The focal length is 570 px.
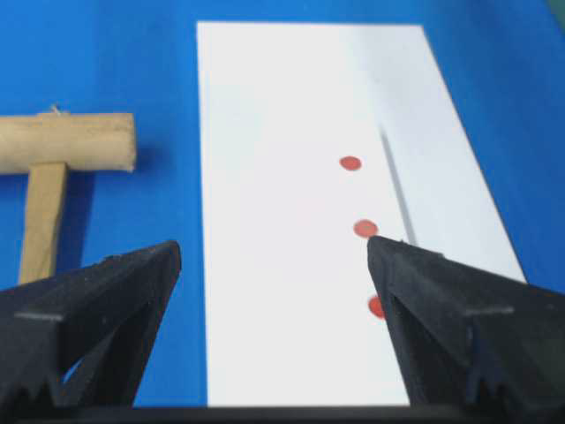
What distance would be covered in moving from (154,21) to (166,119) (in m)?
0.131

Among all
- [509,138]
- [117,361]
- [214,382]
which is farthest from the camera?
[509,138]

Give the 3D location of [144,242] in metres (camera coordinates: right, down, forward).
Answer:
(-0.093, 0.015, 0.398)

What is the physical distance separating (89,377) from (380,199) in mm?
321

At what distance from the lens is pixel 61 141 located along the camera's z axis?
397mm

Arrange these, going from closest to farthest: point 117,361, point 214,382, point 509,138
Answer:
1. point 117,361
2. point 214,382
3. point 509,138

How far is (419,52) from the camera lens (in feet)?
1.785

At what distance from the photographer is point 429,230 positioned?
16.57 inches

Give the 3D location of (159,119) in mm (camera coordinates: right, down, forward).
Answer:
(-97, -82, 467)

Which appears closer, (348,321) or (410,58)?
(348,321)

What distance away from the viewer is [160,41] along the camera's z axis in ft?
1.721

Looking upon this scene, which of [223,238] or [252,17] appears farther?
[252,17]

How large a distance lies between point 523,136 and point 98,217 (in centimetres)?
35.4

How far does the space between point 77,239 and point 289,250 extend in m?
0.146

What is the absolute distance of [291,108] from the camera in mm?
479

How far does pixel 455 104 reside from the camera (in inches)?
19.73

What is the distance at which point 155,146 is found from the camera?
1.476ft

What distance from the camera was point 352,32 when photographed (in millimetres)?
551

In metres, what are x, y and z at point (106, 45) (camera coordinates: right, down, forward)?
(-0.155, -0.157, 0.516)

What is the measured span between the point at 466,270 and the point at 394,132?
0.378 m

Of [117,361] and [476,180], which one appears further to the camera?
[476,180]

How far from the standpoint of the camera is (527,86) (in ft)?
1.735

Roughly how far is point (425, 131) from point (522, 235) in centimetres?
11.8
